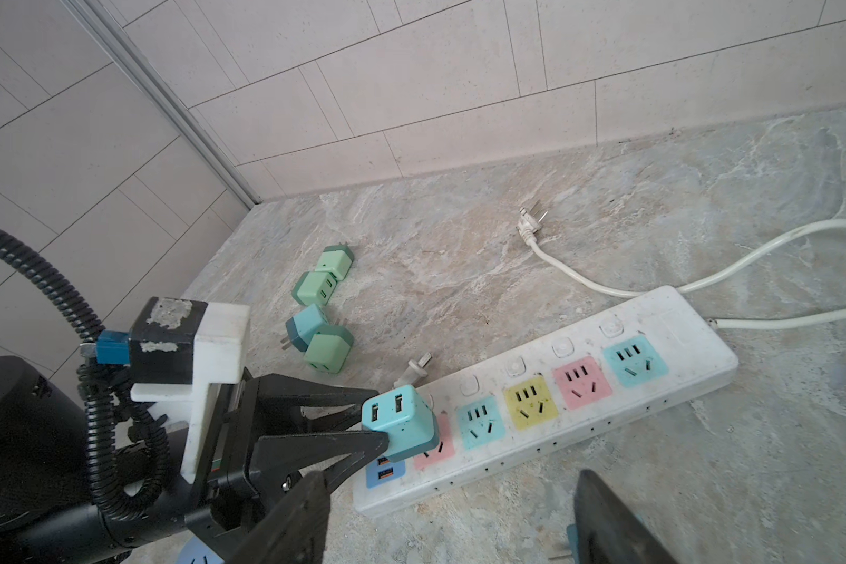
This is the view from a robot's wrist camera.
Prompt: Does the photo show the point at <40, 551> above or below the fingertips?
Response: below

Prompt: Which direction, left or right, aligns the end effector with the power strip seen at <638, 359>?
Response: right

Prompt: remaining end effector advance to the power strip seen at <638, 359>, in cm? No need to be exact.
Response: 16 centimeters

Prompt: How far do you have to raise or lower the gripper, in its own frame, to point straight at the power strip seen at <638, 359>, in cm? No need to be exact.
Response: 8 centimeters down

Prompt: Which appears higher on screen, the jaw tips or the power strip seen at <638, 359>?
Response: the power strip seen at <638, 359>

